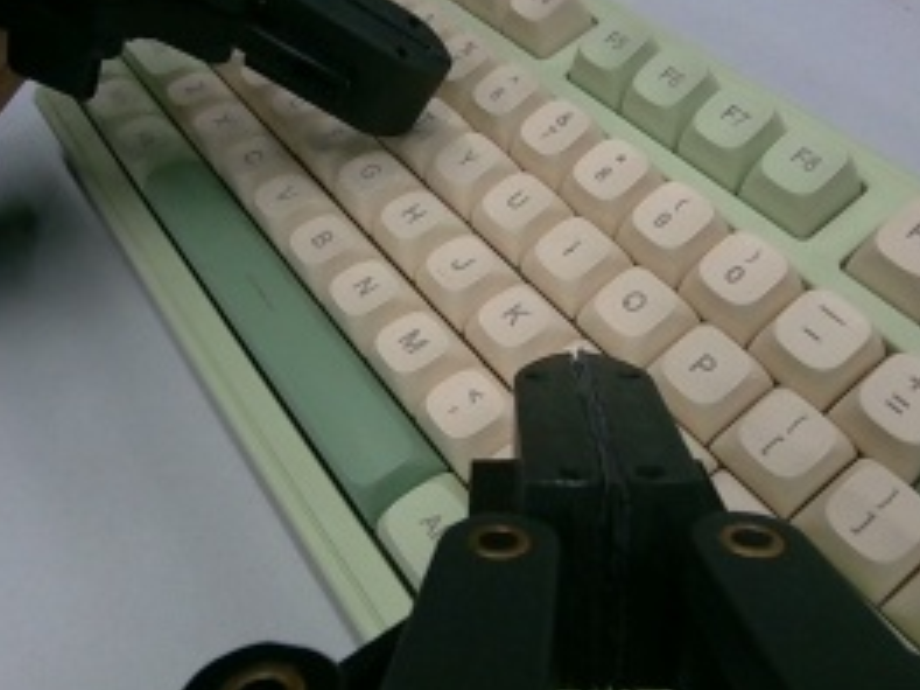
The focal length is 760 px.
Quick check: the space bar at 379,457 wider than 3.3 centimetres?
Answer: no
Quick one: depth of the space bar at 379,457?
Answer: 14.2 centimetres
